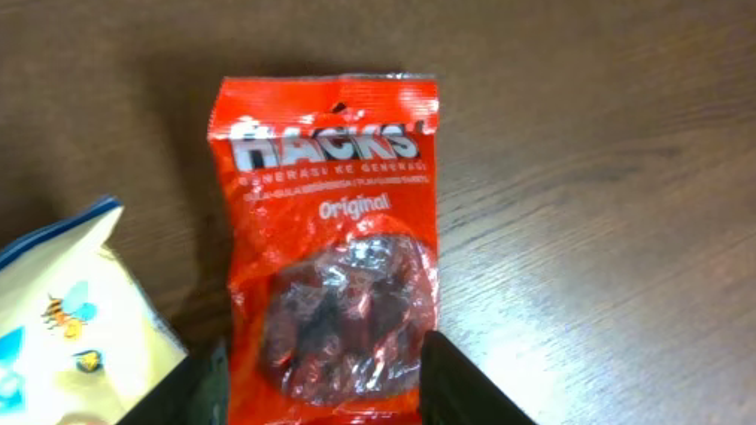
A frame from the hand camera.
Prompt: how far left right up down to get on the packet at (30, 358)
Response: 9 cm to the left, then 4 cm down.

Prompt: Is the red bag at (321, 140) less than 8 cm from where the fingers end? True or false?
Response: False.

Prompt: find the forward offset of the packet at (30, 358) from the fingertips along the gripper's pointing direction
Response: ~4 cm.

